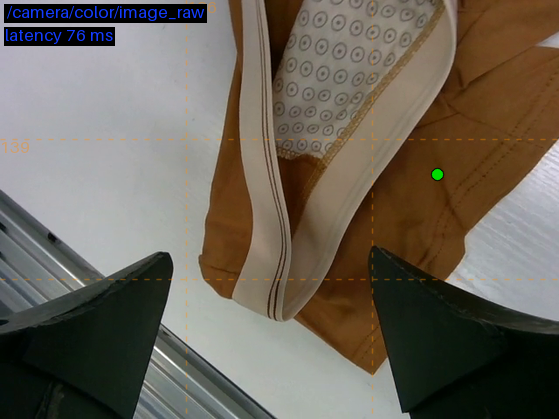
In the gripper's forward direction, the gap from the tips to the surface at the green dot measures 40 mm.
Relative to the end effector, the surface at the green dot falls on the right.
